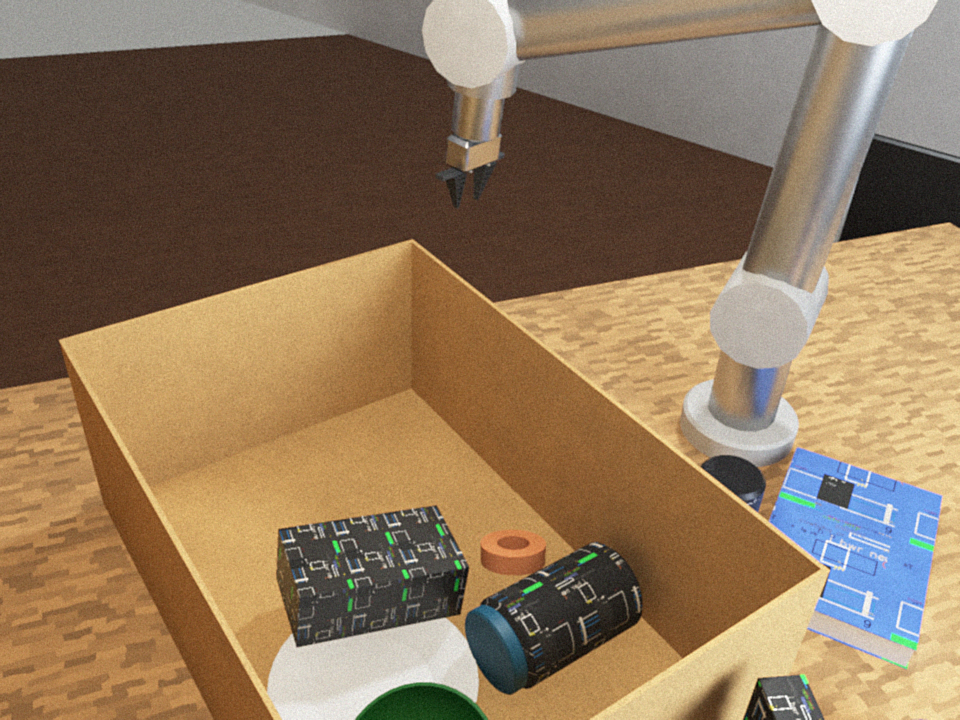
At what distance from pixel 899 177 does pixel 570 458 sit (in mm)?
1302

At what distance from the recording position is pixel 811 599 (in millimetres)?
707

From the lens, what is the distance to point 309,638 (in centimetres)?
83.5

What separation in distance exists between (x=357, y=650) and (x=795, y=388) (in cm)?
70.2

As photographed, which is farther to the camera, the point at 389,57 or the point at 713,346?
the point at 389,57

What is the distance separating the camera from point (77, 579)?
935 mm

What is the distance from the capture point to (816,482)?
1056 mm

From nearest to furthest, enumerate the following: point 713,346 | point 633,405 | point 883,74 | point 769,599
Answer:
1. point 769,599
2. point 883,74
3. point 633,405
4. point 713,346

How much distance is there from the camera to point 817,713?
25.29 inches

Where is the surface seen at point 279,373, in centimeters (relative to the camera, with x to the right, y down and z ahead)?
(-23.2, 1.6, 106.7)

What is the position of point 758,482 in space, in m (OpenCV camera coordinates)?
(0.276, 0.122, 0.916)

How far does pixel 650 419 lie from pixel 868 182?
1051mm

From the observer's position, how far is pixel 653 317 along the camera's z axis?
4.524ft

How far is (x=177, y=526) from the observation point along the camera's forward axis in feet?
3.264

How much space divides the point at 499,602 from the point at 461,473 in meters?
0.277

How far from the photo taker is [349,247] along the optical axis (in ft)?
10.289

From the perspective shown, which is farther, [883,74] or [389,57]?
[389,57]
